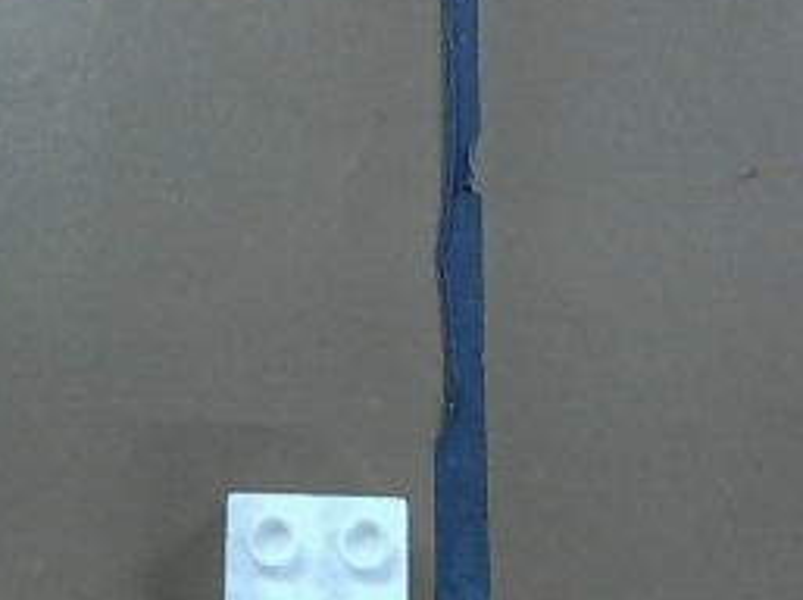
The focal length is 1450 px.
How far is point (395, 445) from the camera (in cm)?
27.8
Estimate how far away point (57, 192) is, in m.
0.290
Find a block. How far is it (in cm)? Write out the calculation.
Pixel: (314, 560)
Opposite edges: (227, 587), (405, 592)
Size in the image = √((405 - 227)² + (592 - 587)²) = 178 px
Actual size ≈ 3.1 cm
Distance from the camera = focal length × actual size / size in the image = 1450 × 3.1 / 178 = 25.3 cm
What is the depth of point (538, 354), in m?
0.283
